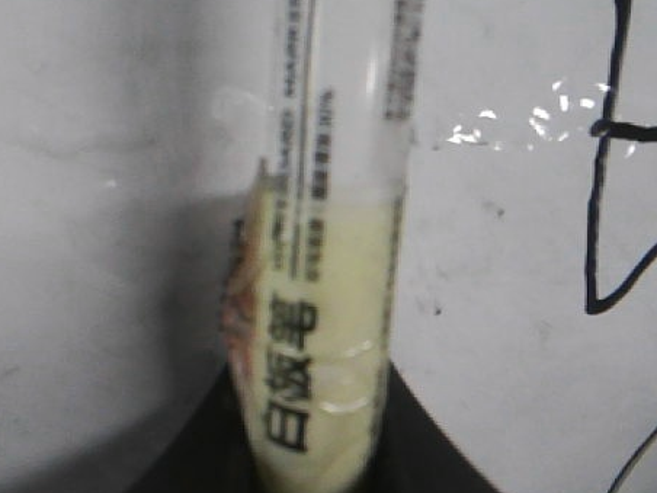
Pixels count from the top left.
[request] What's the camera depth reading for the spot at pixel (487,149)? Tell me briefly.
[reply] The spot at pixel (487,149) sits about 139 mm away.
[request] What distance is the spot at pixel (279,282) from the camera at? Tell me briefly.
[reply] 81 mm.
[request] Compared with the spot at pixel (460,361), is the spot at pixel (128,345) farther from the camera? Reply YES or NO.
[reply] NO
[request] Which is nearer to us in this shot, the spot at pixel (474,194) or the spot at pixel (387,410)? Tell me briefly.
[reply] It looks like the spot at pixel (387,410) is nearer.
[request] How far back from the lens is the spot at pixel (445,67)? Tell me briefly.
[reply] Looks like 130 mm.
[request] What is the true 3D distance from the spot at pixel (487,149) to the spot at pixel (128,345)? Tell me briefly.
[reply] Best guess: 76 mm.
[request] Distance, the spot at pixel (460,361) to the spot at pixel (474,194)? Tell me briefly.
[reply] 35 mm or so.
